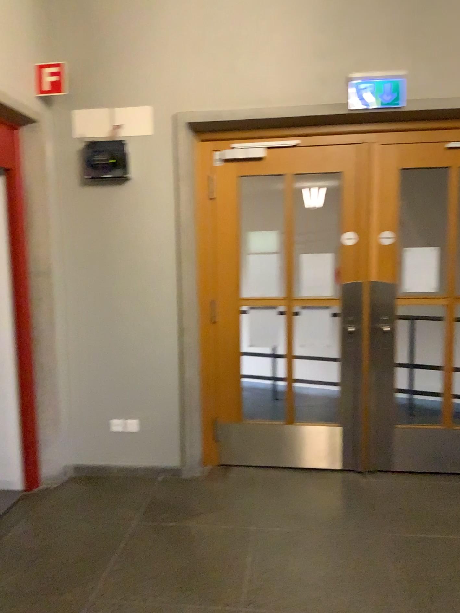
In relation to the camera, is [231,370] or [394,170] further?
[231,370]

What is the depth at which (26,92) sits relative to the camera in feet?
10.4

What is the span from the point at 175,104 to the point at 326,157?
1.06 metres

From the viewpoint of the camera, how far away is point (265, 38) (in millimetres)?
3286

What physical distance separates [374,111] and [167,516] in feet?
9.05

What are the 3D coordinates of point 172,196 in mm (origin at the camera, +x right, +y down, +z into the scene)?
(-383, -731, 3454)

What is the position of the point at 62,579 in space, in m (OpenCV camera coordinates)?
(-0.80, 1.30, 2.49)

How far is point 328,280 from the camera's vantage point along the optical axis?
11.7ft

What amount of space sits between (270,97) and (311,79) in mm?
278

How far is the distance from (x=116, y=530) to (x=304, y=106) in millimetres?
2781

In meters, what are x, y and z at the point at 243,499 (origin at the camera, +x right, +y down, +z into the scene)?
(0.08, 1.21, 3.27)

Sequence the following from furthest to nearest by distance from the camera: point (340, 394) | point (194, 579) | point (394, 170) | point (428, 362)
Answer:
point (428, 362)
point (340, 394)
point (394, 170)
point (194, 579)

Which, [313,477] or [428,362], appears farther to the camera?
[428,362]

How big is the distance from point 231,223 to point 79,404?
5.46 ft

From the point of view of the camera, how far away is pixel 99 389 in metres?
3.67

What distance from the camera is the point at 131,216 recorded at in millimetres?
3510

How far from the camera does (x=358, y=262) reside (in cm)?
351

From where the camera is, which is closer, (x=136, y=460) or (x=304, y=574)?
(x=304, y=574)

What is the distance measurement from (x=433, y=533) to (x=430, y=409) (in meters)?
2.09

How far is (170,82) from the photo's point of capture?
3.38m

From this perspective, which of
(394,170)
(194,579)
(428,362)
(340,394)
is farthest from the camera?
(428,362)

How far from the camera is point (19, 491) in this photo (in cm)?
346

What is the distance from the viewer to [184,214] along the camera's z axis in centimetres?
351
